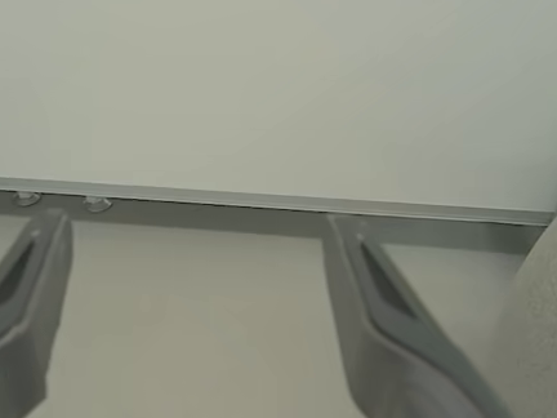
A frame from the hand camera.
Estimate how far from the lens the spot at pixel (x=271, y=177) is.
I'd say 685 millimetres.

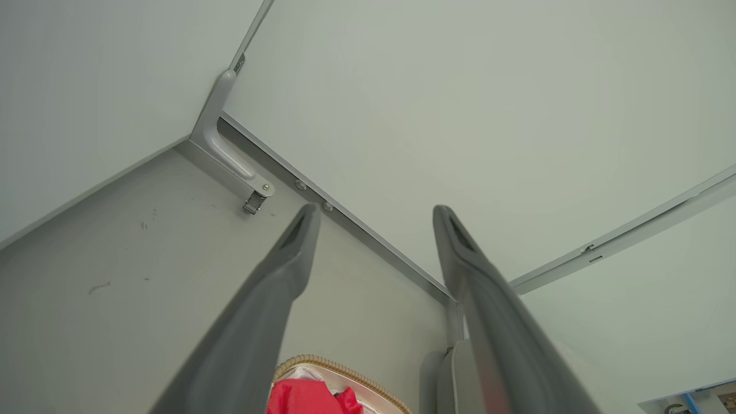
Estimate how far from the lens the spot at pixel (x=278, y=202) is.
I'd say 697 millimetres.

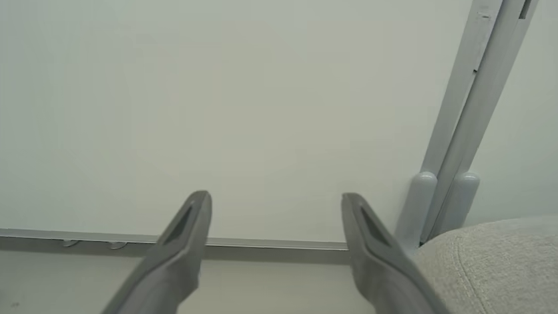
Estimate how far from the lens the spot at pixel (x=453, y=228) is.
I'd say 519 millimetres.

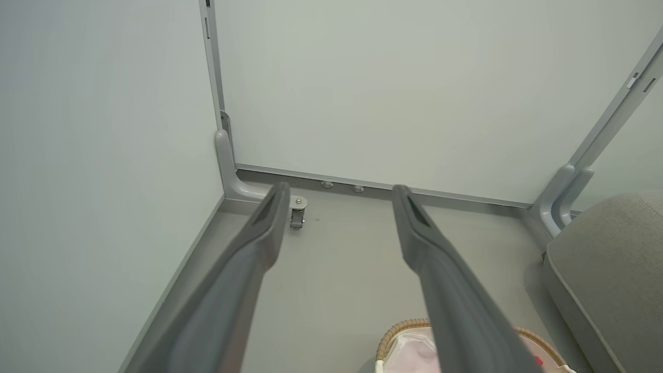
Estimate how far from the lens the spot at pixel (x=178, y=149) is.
I'd say 391 millimetres.

